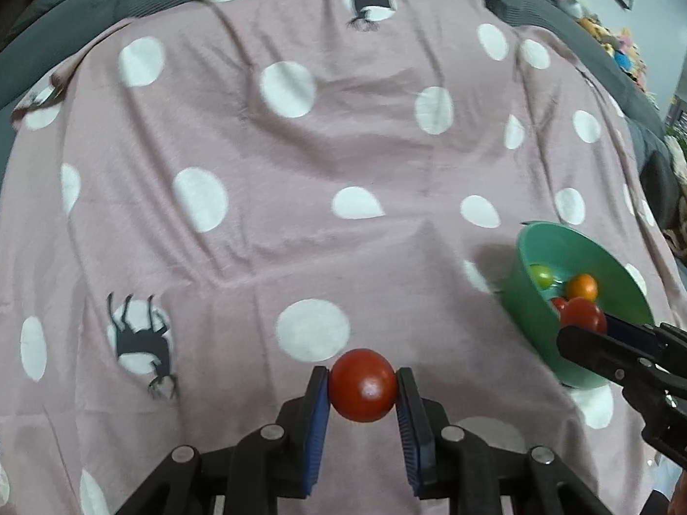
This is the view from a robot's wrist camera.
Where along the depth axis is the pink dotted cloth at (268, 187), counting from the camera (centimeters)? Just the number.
31.1
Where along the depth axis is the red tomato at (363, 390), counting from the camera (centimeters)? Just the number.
10.2
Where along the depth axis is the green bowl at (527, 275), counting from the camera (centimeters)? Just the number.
23.5
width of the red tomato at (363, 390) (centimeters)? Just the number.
2.5
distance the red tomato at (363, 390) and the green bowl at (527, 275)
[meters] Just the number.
0.202
